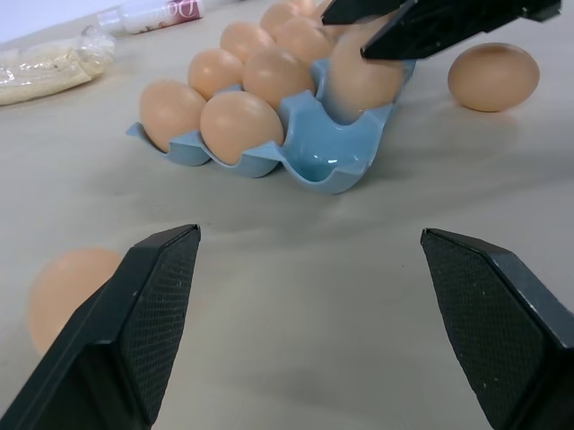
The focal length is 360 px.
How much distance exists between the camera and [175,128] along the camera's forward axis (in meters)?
0.19

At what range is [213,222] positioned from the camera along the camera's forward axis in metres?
0.19

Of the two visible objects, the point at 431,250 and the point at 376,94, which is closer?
the point at 431,250

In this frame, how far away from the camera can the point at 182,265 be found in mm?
89

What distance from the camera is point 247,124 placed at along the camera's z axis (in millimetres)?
167

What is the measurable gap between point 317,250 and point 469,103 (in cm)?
14.7

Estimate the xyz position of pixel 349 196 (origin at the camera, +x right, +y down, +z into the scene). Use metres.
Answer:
(0.033, -0.010, 0.187)

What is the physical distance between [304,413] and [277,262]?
0.07 meters

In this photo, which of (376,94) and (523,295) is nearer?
(523,295)

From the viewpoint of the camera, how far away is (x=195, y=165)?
216 millimetres

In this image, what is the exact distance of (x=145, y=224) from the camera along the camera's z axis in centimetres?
18.9

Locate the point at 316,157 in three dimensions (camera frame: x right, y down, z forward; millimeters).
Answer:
(15, -30, 179)

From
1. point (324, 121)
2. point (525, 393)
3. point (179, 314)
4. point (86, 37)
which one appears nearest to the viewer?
point (525, 393)

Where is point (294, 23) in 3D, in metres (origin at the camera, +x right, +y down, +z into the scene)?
(0.005, -0.120, 0.220)

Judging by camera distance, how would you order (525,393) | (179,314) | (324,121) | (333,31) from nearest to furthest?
(525,393), (179,314), (324,121), (333,31)

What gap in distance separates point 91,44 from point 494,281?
40.7 cm

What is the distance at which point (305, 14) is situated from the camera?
0.27 m

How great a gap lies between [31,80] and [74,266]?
30.6 centimetres

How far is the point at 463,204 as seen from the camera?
16.6 centimetres

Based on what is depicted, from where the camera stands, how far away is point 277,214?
0.601ft

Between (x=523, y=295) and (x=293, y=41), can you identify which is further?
(x=293, y=41)

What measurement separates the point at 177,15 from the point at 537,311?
546 mm

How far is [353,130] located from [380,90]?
0.103 feet
